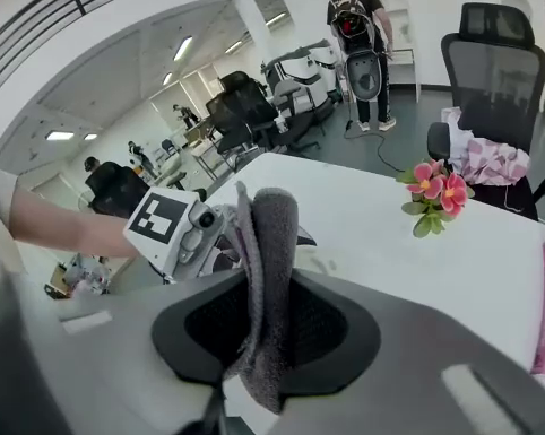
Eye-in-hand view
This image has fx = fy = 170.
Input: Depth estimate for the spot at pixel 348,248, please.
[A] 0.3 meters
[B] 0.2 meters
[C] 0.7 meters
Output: [A]
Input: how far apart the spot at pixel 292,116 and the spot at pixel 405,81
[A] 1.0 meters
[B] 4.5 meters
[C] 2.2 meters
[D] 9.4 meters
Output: [C]
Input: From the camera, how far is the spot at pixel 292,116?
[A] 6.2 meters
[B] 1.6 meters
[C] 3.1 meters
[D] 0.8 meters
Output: [B]
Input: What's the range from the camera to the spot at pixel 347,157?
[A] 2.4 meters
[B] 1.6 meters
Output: [B]
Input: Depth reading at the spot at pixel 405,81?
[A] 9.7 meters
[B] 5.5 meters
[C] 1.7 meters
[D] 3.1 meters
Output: [C]
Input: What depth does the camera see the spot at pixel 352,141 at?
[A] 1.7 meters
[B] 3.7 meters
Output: [A]
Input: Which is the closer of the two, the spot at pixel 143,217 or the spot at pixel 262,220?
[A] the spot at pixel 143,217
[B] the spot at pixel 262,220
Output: [B]
